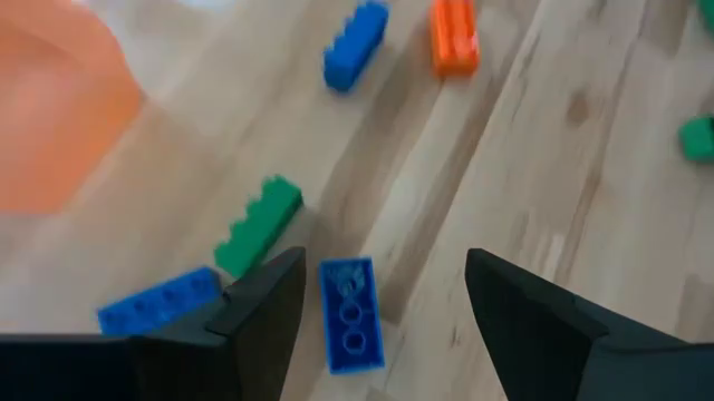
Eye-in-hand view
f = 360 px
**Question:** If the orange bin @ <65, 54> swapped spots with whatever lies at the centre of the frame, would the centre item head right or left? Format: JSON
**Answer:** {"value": "left"}

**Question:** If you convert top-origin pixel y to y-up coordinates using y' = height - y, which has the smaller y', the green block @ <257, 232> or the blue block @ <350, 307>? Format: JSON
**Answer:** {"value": "the blue block"}

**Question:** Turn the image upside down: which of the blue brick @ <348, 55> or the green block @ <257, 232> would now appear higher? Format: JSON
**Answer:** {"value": "the green block"}

